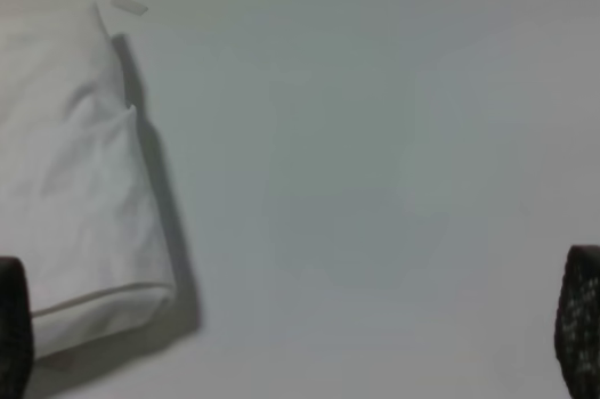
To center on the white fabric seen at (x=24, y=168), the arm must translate left.
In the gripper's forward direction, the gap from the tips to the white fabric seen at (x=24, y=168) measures 26.7 cm.
